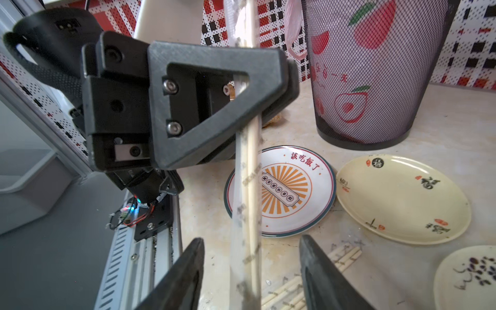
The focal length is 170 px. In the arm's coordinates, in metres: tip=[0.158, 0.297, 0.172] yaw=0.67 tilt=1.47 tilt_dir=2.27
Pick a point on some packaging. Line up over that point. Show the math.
Packaging: pixel (237, 214)
Where the gripper would land: (250, 251)
Gap right in the image ≈ 0.000 m
Gap up in the image ≈ 0.004 m
Image right, in the arm's axes = (cos(yaw), sin(yaw)) = (cos(0.67), sin(0.67)) = (0.784, 0.621)
Image up, in the arm's axes = (-sin(yaw), cos(yaw)) = (-0.621, 0.784)
Move = gap right × image right + gap up × image up = 0.000 × (0.784, 0.621) + 0.004 × (-0.621, 0.784) = (-0.002, 0.003) m
Target = tip + move = (0.158, 0.297) + (-0.002, 0.003) = (0.156, 0.300) m
Distance to move = √((-0.002)² + 0.003²) = 0.004 m
Lined up before the move (within 0.02 m)? 0.004 < 0.02, so yes
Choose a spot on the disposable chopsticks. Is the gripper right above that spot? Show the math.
Disposable chopsticks: pixel (250, 188)
Where the gripper would land: (250, 251)
Gap right in the image ≈ 0.008 m
Gap up in the image ≈ 0.009 m
Image right, in the arm's axes = (cos(yaw), sin(yaw)) = (cos(0.67), sin(0.67)) = (0.784, 0.621)
Image up, in the arm's axes = (-sin(yaw), cos(yaw)) = (-0.621, 0.784)
Move = gap right × image right + gap up × image up = 0.008 × (0.784, 0.621) + 0.009 × (-0.621, 0.784) = (0.001, 0.012) m
Target = tip + move = (0.158, 0.297) + (0.001, 0.012) = (0.159, 0.309) m
Distance to move = √(0.001² + 0.012²) = 0.012 m
Lined up (within 0.02 m)? 0.012 < 0.02, so yes
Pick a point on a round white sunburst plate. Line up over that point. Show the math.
Round white sunburst plate: pixel (284, 190)
Where the gripper would land: (250, 251)
Gap right in the image ≈ 0.028 m
Gap up in the image ≈ 0.185 m
Image right, in the arm's axes = (cos(yaw), sin(yaw)) = (cos(0.67), sin(0.67)) = (0.784, 0.621)
Image up, in the arm's axes = (-sin(yaw), cos(yaw)) = (-0.621, 0.784)
Move = gap right × image right + gap up × image up = 0.028 × (0.784, 0.621) + 0.185 × (-0.621, 0.784) = (-0.093, 0.162) m
Target = tip + move = (0.158, 0.297) + (-0.093, 0.162) = (0.065, 0.459) m
Distance to move = √((-0.093)² + 0.162²) = 0.187 m
Lined up before the move (within 0.02 m)? 0.187 ≥ 0.02, so no
